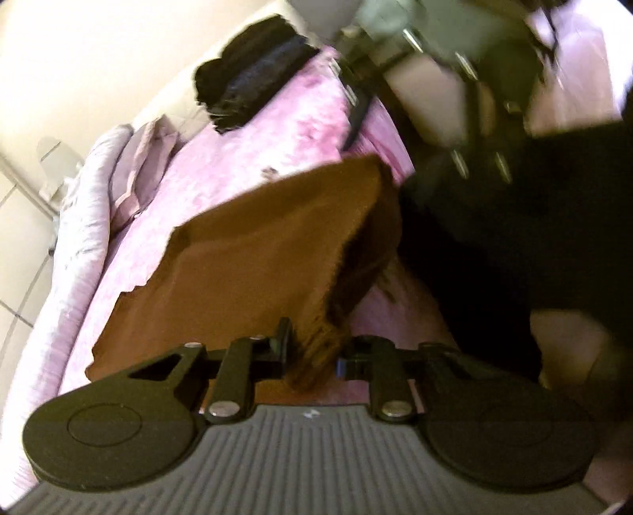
Tell me the distance from the viewpoint to pixel (158, 127). Roughly is fine. Answer: approx. 105 centimeters
Tell me: pixel (98, 229) or pixel (250, 247), which is nearer the camera? Answer: pixel (250, 247)
If I drew a straight line from pixel (198, 149) to pixel (158, 127), how long would it be? Roughly is fine. Answer: approx. 36 centimeters
What depth would a depth sensor at the camera report for pixel (326, 415)? Roughly is fine. Answer: approx. 6 centimeters
Tell me the distance from the viewpoint to pixel (198, 149). Roughly is fine. Answer: approx. 90 centimeters
Guess how far pixel (86, 312) is from the lens. Roughly is fine. Answer: approx. 65 centimeters
I'd like to know the distance between pixel (250, 247) and pixel (326, 415). Roughly is fine. Answer: approx. 21 centimeters
